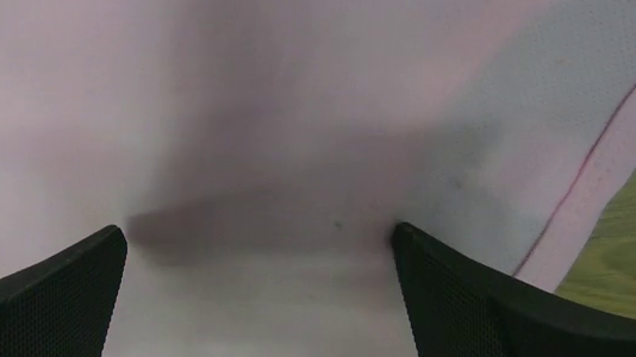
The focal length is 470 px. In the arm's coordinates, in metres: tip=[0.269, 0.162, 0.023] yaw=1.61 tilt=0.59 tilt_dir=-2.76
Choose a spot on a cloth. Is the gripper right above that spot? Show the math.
Cloth: pixel (253, 76)
Going straight down, the gripper lands at: (265, 221)
Gap right in the image: about -0.002 m
Gap up in the image: about 0.049 m
Image right, in the arm's axes = (cos(yaw), sin(yaw)) = (cos(1.61), sin(1.61)) = (-0.039, 0.999)
Image up, in the arm's axes = (-sin(yaw), cos(yaw)) = (-0.999, -0.039)
Move = gap right * image right + gap up * image up = -0.002 * (-0.039, 0.999) + 0.049 * (-0.999, -0.039) = (-0.049, -0.004) m
Target = tip + move = (0.269, 0.162) + (-0.049, -0.004) = (0.220, 0.158) m
Distance to move = sqrt((-0.049)^2 + (-0.004)^2) = 0.049 m
Lined up (within 0.02 m)? 0.049 >= 0.02, so no
